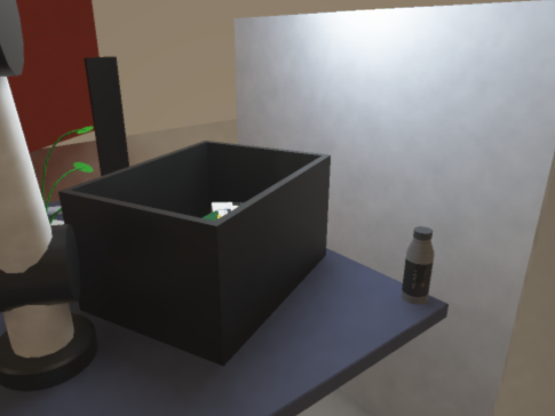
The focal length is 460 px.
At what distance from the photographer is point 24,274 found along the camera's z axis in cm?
55.6

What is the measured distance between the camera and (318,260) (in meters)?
0.949

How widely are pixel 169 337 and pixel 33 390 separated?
195 mm

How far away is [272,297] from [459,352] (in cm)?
64.4

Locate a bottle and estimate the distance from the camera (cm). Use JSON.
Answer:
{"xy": [418, 266], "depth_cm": 78.8}

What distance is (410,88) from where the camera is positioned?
1.103 m

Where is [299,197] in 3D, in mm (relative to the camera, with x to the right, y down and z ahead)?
(36, -19, 800)

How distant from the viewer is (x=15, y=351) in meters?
0.612

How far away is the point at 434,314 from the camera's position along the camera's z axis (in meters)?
0.793

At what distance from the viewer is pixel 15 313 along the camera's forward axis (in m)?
0.582

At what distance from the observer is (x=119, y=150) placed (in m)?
2.498

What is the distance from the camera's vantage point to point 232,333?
66.1 centimetres

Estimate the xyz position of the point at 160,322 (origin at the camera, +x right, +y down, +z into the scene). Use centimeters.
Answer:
(-17.9, 17.5, 68.7)
